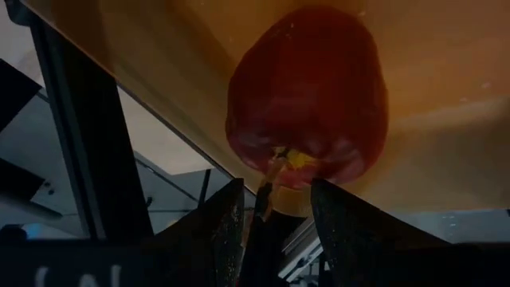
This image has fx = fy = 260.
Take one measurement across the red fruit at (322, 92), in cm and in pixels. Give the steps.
Actual size ≈ 6.7 cm
Endpoints: (230, 80), (386, 101)
Apparent size = √((386 − 230)² + (101 − 80)²) = 157 px
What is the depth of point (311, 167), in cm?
10.5
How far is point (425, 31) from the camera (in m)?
0.129
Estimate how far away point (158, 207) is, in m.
2.987
